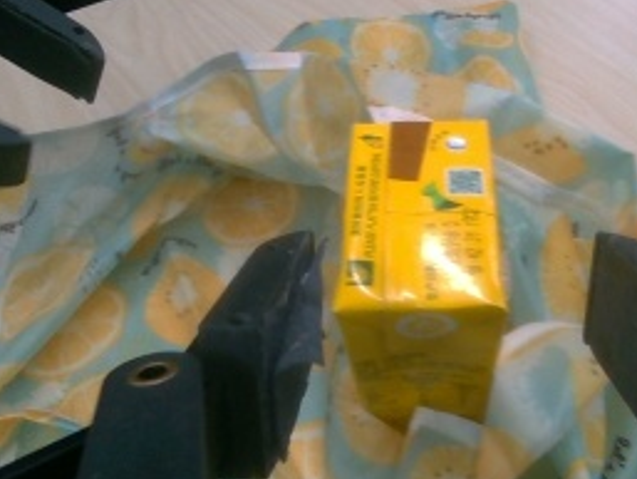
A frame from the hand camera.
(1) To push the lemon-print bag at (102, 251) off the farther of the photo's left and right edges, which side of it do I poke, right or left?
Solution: left
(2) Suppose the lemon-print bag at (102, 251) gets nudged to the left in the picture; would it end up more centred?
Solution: no
